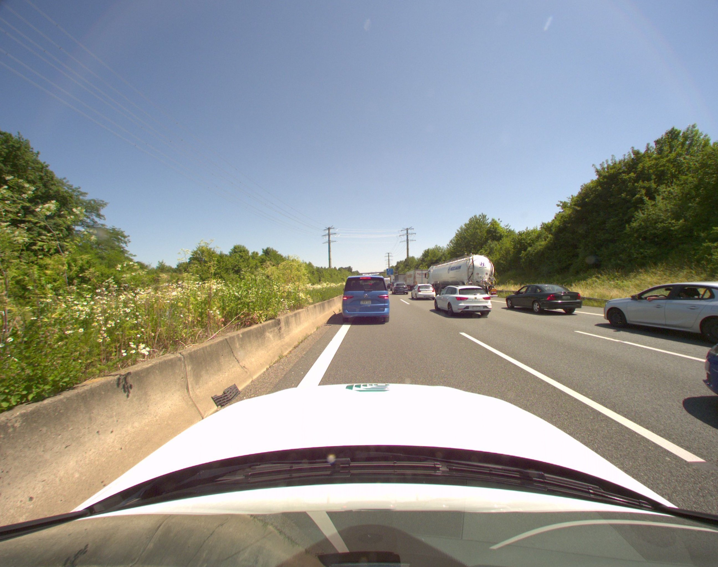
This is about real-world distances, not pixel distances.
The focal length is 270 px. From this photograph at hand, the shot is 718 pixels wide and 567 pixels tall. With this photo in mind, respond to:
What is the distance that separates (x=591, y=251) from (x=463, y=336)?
2490 cm

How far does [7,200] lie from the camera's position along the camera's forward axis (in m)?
2.20

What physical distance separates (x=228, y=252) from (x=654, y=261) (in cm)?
7395

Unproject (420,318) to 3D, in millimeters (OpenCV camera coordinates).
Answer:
(2444, 1549, 11551)

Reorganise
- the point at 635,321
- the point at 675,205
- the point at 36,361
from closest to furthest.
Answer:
1. the point at 36,361
2. the point at 635,321
3. the point at 675,205

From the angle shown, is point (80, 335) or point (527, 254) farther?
point (527, 254)

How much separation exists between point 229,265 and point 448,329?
4611cm

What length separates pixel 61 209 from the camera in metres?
2.46

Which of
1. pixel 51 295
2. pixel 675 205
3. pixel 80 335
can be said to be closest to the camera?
pixel 80 335

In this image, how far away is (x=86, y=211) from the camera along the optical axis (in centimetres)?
270

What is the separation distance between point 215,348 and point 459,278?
22.3m

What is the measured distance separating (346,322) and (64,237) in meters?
8.35

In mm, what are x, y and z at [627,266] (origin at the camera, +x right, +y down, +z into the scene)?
(20525, -1208, 20959)

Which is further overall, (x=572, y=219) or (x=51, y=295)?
(x=572, y=219)

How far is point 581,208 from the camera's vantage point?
25532 mm

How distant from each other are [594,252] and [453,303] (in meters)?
21.4

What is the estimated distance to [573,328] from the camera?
337 inches

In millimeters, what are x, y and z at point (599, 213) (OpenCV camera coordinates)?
(21401, -6116, 24453)

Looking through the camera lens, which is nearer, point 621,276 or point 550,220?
point 621,276

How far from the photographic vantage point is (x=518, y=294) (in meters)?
14.7

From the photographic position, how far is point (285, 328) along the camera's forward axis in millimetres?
6422

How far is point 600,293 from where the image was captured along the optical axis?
18.0m

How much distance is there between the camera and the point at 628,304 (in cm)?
836
